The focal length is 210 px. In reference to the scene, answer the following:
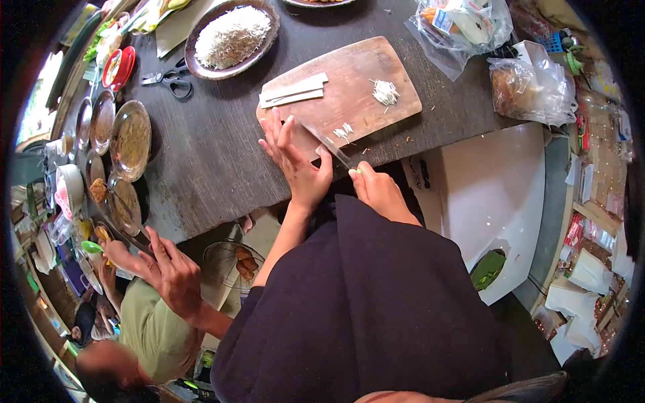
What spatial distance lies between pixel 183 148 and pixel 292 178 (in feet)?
0.814

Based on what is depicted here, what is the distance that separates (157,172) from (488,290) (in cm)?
127.3

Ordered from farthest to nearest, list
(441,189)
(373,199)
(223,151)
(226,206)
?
1. (441,189)
2. (226,206)
3. (223,151)
4. (373,199)

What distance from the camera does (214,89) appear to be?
0.294 m

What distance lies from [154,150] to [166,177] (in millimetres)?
71

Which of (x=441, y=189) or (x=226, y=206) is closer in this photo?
(x=226, y=206)

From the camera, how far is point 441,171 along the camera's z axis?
48.4 cm

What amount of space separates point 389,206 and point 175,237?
0.481 meters

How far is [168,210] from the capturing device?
1.249ft

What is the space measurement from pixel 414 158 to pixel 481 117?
315mm

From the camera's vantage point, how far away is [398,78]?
0.935 ft

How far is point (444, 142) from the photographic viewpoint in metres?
0.342

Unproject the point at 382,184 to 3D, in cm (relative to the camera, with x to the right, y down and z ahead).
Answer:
(8.8, -3.9, 30.8)

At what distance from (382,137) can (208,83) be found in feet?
1.125

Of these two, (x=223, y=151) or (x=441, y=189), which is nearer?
(x=223, y=151)

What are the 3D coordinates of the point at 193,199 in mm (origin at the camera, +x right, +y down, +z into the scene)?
(-281, -21, 372)

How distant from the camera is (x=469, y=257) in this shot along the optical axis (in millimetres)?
537

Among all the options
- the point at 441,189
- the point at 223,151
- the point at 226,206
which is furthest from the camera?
the point at 441,189

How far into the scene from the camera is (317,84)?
287 mm

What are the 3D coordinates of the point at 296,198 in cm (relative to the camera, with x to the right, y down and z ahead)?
(-4.7, -1.8, 33.3)

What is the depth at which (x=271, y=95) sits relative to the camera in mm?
294

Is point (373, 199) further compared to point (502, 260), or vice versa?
point (502, 260)

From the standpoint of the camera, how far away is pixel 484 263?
539 mm
